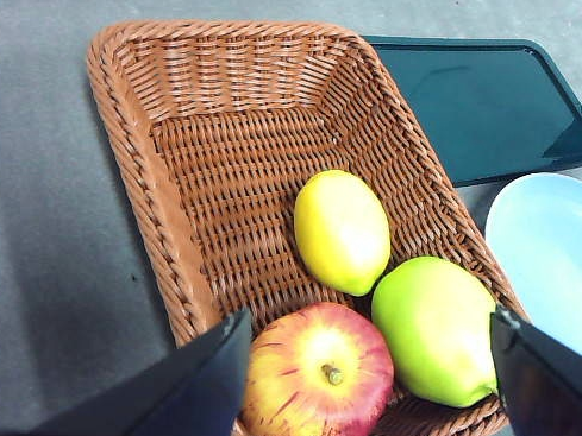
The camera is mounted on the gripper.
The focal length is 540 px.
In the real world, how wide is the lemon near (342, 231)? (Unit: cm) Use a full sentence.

The breadth of the lemon near (342, 231) is about 5.7 cm.

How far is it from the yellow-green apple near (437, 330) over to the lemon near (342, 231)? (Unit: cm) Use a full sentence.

The straight-line distance between the yellow-green apple near (437, 330) and the lemon near (342, 231) is 7.6 cm.

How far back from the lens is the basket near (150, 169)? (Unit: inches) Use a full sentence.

The basket near (150, 169) appears at a camera distance of 11.0 in.

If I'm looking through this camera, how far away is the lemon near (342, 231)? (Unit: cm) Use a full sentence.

The lemon near (342, 231) has a depth from the camera of 30.5 cm.

